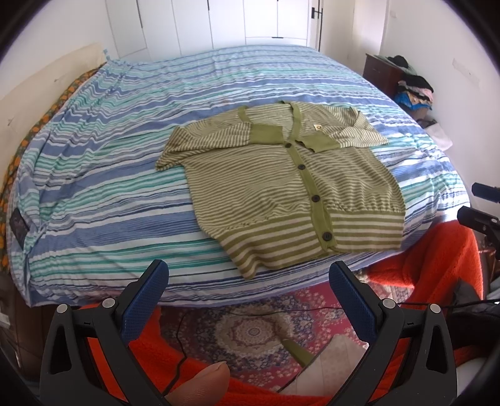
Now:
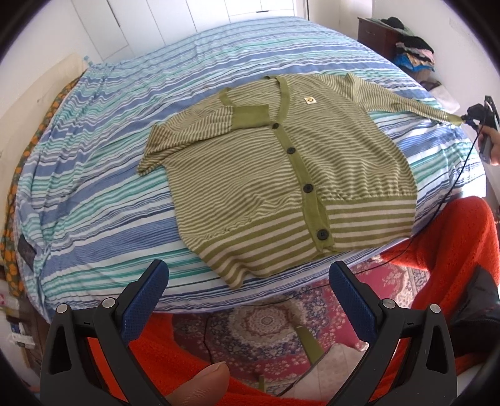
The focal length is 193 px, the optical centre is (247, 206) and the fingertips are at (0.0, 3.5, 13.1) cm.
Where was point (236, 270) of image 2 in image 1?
[251, 261]
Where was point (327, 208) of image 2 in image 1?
[331, 215]
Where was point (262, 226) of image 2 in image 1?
[277, 224]
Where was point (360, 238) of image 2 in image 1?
[358, 242]
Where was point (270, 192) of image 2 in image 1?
[283, 198]
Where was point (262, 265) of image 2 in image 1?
[275, 258]
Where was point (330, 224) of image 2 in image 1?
[333, 228]
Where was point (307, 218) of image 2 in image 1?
[314, 222]
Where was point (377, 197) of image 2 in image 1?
[372, 210]
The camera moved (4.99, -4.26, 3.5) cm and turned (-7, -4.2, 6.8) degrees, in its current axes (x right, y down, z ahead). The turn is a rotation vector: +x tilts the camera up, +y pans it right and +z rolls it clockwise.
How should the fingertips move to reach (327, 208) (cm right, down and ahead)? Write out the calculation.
In image 1: (331, 215)
Lens distortion: small
With the camera's turn undone = (331, 215) rotated by (7, 4.2, -6.8) degrees = (348, 180)
Parallax in y = 180 − 208 = -28 px
Pixels from centre = 180 − 206 = -26 px
Depth = (focal length × move down − pixels from centre × move ahead) / parallax = (193 × (-4.26) − (-26) × 3.5) / (-28) = (-822.18 − (-91)) / (-28) = -731.18 / (-28) = 26.1 cm
Right of the camera ≈ 11.5 cm
Down from the camera ≈ 0.3 cm
Offset = (right, down, depth) − fingertips = (11.5, 0.3, 26.1) − (0.0, 3.5, 13.1) = (11.5, -3.2, 13.0) cm
Would the fingertips close on that exact spot? no
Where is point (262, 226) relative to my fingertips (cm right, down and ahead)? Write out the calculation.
In image 1: (277, 224)
Lens distortion: small
With the camera's turn undone = (277, 224) rotated by (7, 4.2, -6.8) degrees = (292, 196)
Parallax in x = 292 − 262 = 30 px
Pixels from centre = 292 − 247 = 45 px
Depth = (focal length × move right − pixels from centre × move ahead) / parallax = (193 × 4.99 − 45 × 3.5) / 30 = (963.07 − 157.5) / 30 = 805.57 / 30 = 26.9 cm
Right of the camera = (x − centre x) × depth / focal length = (262 − 247) × 26.9 / 193 = 2.1 cm
Down from the camera = (y − centre y) × depth / focal length = (226 − 206) × 26.9 / 193 = 2.8 cm
Offset = (right, down, depth) − fingertips = (2.1, 2.8, 26.9) − (0.0, 3.5, 13.1) = (2.1, -0.7, 13.8) cm
Would the fingertips close on that exact spot? no
